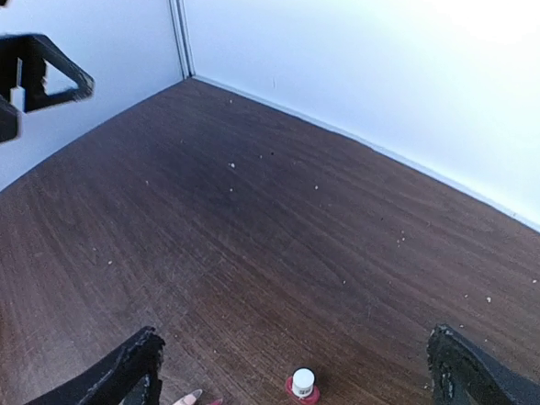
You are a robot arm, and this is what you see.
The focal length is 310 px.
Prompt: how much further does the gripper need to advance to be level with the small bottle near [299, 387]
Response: 1.9 inches

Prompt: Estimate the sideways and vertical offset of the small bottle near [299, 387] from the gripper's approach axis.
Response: right by 0.2 inches and down by 4.6 inches

